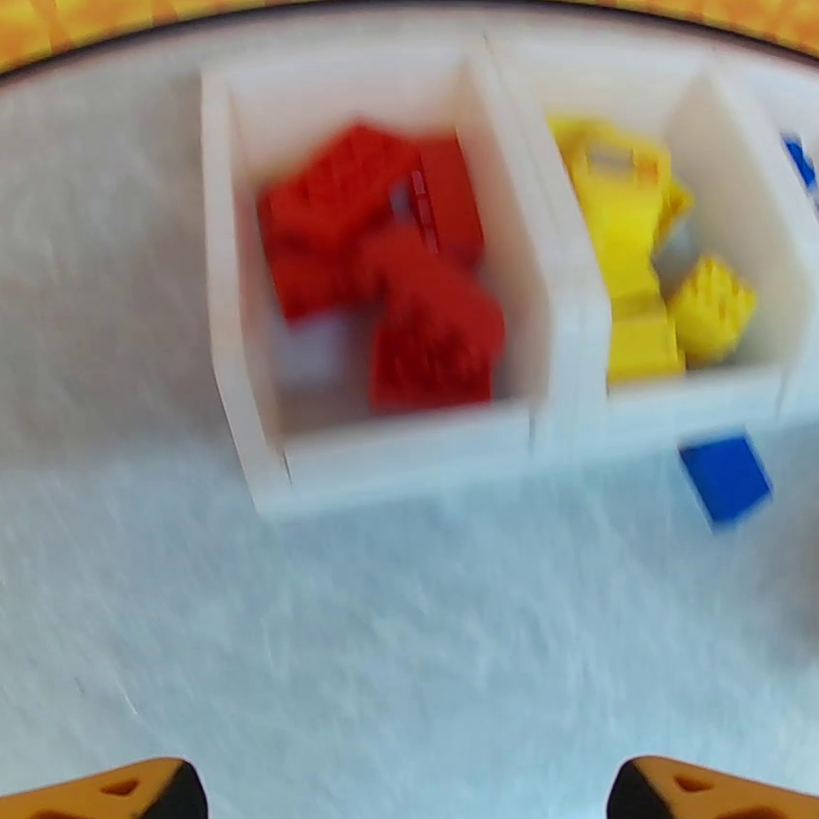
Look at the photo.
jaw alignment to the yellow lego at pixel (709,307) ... 151 millimetres to the right and 29 millimetres up
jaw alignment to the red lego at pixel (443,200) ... 37 millimetres to the right and 64 millimetres up
